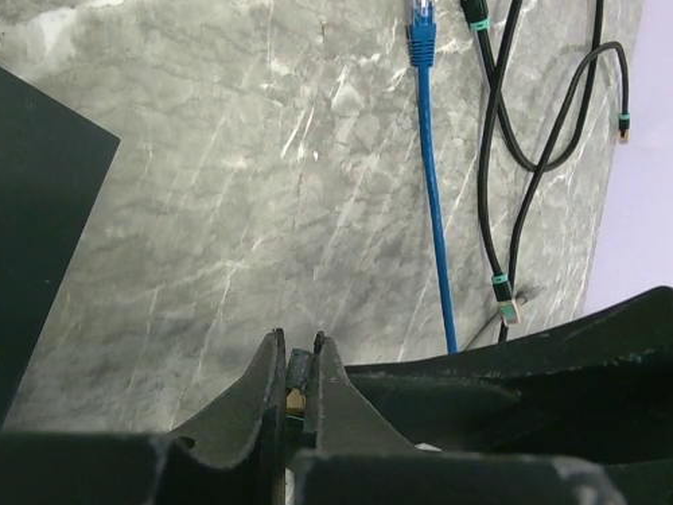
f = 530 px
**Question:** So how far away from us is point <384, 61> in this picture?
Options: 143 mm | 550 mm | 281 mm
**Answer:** 281 mm

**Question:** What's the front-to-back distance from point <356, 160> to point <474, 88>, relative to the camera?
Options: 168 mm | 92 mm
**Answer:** 92 mm

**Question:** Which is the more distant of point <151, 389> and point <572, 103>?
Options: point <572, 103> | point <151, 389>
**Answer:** point <572, 103>

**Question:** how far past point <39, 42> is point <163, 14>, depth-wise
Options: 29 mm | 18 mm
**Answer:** 29 mm

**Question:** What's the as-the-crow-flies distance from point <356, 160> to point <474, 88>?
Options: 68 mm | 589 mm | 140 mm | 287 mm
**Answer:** 140 mm

